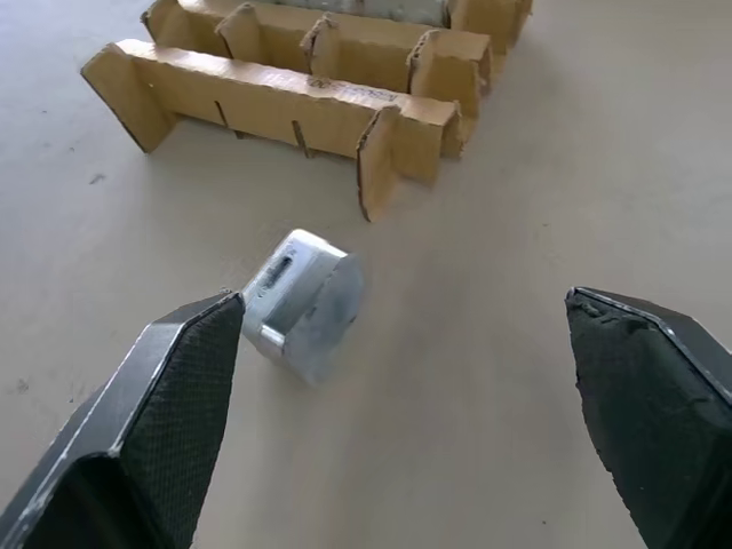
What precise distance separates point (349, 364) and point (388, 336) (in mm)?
17

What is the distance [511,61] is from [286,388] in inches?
7.70

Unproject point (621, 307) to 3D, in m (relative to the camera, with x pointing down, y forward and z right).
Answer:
(0.006, 0.081, 0.047)

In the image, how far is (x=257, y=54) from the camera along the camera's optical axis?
224 mm

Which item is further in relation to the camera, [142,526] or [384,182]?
[384,182]

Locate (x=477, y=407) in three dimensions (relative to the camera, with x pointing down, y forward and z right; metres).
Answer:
(0.041, 0.138, 0.036)

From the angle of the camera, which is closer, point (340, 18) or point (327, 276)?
point (327, 276)

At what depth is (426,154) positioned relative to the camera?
0.609 ft

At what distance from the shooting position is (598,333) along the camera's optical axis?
8.7cm

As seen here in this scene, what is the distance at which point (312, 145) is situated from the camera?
206 mm

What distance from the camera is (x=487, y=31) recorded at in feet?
0.709

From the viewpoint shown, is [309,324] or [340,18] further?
[340,18]

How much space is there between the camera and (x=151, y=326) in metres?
0.075

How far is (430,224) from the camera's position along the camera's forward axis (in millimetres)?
184

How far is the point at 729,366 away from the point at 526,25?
23.4 cm

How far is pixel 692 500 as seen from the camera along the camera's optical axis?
0.200 feet

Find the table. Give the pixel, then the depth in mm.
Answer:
(458, 378), 146 mm

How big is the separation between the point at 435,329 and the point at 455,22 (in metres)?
0.143
